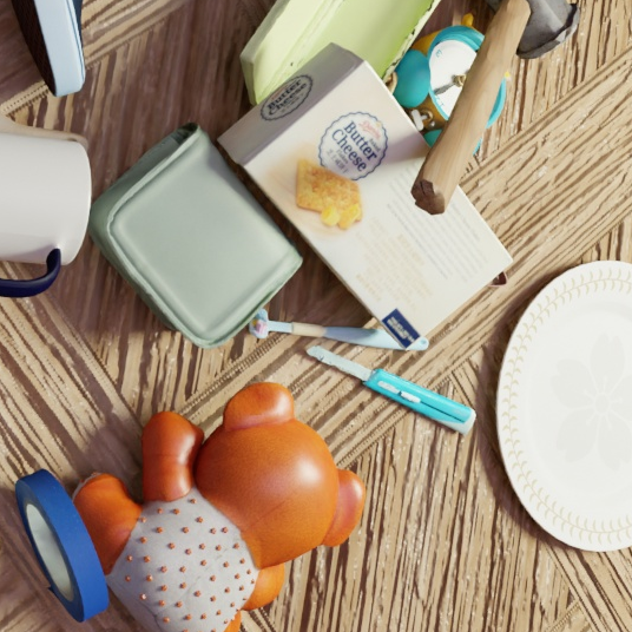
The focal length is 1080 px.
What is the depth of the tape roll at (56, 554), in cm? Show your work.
Edges: (32, 472), (91, 617)
True size across the view ~ 9.7 cm
Size in pixels = sqrt((91 - 32)**2 + (617 - 472)**2) = 157 px
Depth = focal length * true size / size in pixels = 1080 * 9.7 / 157 = 66.7 cm
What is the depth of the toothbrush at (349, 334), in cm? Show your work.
Edges: (248, 323), (427, 339)
True size across the view ~ 13.4 cm
Size in pixels = sqrt((427 - 248)**2 + (339 - 323)**2) = 180 px
Depth = focal length * true size / size in pixels = 1080 * 13.4 / 180 = 80.4 cm
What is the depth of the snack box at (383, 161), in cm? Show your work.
Edges: (276, 87), (461, 309)
True size across the view ~ 20.0 cm
Size in pixels = sqrt((461 - 276)**2 + (309 - 87)**2) = 289 px
Depth = focal length * true size / size in pixels = 1080 * 20.0 / 289 = 74.7 cm
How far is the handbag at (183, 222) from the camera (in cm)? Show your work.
Edges: (133, 165), (256, 315)
True size across the view ~ 13.1 cm
Size in pixels = sqrt((256 - 133)**2 + (315 - 165)**2) = 194 px
Depth = focal length * true size / size in pixels = 1080 * 13.1 / 194 = 72.9 cm
